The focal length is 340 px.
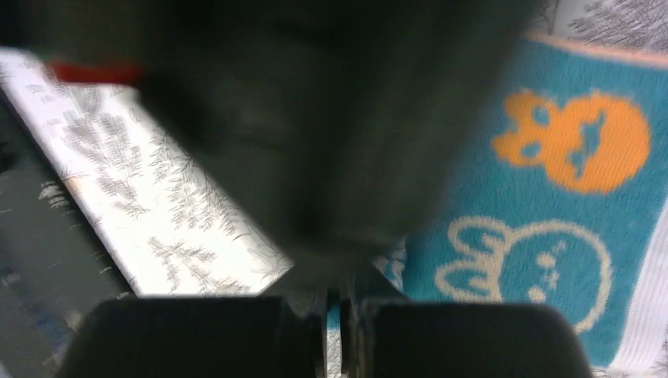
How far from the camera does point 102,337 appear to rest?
31mm

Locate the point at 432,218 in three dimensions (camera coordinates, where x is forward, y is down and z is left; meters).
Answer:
(0.149, 0.011, -0.041)

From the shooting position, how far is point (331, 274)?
9.2 cm

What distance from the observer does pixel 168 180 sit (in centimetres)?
18.7

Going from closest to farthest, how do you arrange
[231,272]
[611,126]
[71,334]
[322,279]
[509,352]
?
[509,352], [322,279], [611,126], [231,272], [71,334]

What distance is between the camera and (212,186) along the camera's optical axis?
183mm

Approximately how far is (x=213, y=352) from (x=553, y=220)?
152 mm

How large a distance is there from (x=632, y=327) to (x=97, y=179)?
27.9cm

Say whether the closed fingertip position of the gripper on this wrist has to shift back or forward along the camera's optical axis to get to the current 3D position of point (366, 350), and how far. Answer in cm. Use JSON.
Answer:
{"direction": "back", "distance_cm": 11.5}

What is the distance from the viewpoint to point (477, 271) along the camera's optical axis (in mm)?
149

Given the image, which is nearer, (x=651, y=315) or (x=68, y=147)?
(x=651, y=315)

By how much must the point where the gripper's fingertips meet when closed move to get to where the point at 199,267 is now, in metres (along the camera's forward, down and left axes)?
(0.045, 0.025, 0.078)

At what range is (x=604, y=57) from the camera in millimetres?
131

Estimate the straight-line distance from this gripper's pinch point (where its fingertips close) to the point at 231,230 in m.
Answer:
0.068

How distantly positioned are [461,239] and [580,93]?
74mm

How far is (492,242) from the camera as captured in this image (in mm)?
147

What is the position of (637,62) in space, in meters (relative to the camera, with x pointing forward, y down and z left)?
(0.130, -0.050, -0.115)

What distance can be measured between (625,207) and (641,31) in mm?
72

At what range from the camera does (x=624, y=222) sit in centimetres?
13.9

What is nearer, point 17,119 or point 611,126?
point 611,126

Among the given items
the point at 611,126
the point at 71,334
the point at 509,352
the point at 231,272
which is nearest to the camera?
the point at 509,352

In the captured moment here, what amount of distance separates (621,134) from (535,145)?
3.2 centimetres

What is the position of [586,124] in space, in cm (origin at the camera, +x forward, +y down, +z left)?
(13.5, -2.8, -10.0)

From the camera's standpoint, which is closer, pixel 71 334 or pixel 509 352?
pixel 509 352

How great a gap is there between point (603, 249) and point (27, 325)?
329 millimetres

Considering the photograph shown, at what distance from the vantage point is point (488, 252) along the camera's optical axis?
14.7cm

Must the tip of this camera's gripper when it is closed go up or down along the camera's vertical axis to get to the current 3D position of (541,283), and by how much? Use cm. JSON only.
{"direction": "down", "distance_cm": 2.2}
